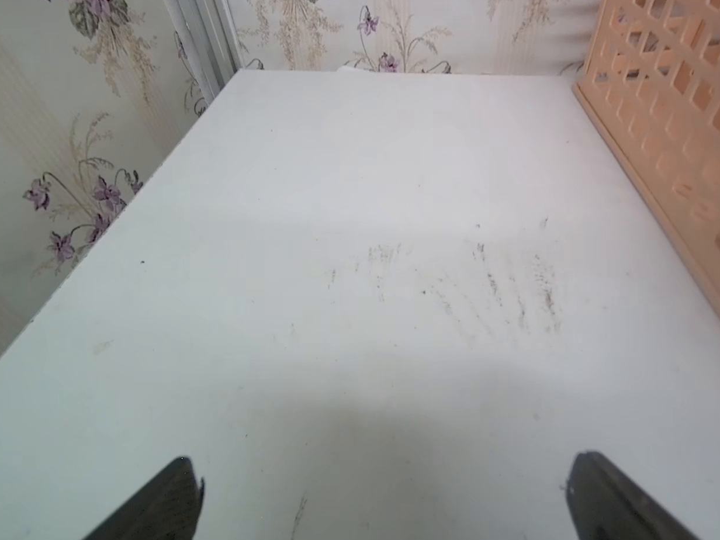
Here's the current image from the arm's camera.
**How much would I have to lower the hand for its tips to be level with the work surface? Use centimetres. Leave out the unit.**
7.9

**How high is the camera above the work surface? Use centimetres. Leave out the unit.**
18.3

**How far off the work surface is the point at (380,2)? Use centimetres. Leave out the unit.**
5.1

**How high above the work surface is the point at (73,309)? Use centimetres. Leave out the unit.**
0.0

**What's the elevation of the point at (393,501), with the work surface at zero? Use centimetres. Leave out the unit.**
0.0

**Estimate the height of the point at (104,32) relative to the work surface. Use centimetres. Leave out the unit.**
7.2

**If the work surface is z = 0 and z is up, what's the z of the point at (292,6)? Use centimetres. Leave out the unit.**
4.8

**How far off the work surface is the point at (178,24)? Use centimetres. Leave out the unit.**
4.7

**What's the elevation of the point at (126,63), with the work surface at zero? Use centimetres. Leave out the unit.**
4.6

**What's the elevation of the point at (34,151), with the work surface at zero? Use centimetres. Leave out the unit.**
3.7

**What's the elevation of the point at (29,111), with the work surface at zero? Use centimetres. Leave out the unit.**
5.7

